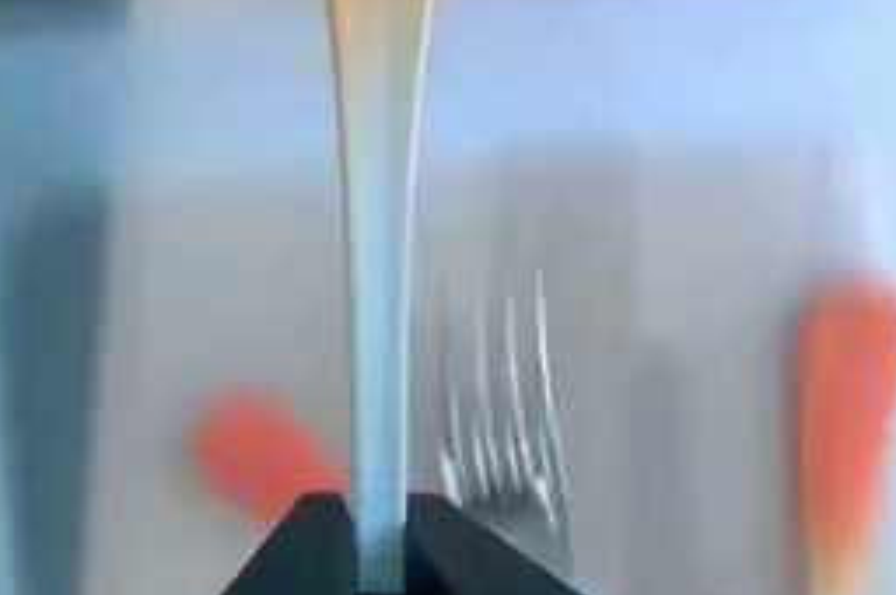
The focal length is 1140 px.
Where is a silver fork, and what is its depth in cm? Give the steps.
Position in the image: (498, 404)
Edges: (439, 438), (558, 424)
Size in pixels = sqrt((558 - 439)^2 + (438 - 424)^2) = 120 px
Physical size ≈ 2.2 cm
Depth = focal length * physical size / size in pixels = 1140 * 2.2 / 120 = 20.9 cm
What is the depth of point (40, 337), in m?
0.21
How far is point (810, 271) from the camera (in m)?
0.21
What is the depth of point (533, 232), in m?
0.21
